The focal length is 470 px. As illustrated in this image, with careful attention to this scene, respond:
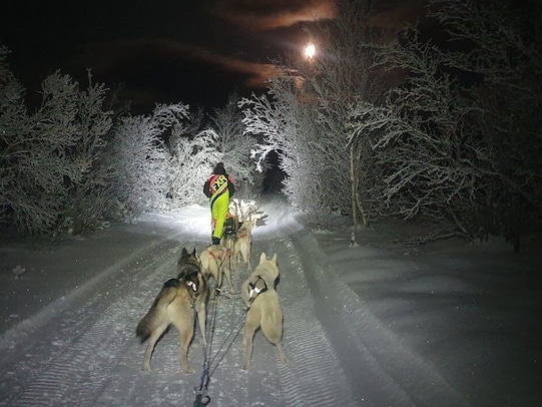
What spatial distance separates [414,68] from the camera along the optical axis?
30.3ft

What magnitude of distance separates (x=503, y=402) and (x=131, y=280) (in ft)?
23.2

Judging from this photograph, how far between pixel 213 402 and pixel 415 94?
7.26m

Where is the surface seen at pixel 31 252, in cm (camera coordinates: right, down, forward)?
(-566, 114, 1115)

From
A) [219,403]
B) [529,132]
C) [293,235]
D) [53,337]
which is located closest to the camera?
[219,403]

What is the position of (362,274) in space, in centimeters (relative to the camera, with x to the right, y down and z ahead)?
(166, 128, 853)

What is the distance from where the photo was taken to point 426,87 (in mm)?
9145

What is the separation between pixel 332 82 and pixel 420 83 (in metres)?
3.98

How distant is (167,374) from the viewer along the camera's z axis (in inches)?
206

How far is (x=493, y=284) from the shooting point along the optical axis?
7.40 metres

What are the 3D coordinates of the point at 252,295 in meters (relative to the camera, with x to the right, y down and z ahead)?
(-0.23, 1.18, 6.06)

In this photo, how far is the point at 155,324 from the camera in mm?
5194

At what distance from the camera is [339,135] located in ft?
42.4

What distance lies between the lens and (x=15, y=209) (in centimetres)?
1075

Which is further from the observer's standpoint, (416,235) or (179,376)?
(416,235)

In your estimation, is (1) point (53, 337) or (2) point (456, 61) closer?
(1) point (53, 337)

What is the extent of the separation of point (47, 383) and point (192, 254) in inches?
131

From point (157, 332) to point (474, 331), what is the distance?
3.65 meters

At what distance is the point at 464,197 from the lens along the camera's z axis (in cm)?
1003

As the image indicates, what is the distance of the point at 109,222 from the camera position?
52.5 ft

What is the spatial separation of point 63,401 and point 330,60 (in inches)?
440

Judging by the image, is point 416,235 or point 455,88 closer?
point 455,88

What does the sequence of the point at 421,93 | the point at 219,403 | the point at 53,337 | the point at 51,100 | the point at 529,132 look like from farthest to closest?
1. the point at 51,100
2. the point at 421,93
3. the point at 529,132
4. the point at 53,337
5. the point at 219,403
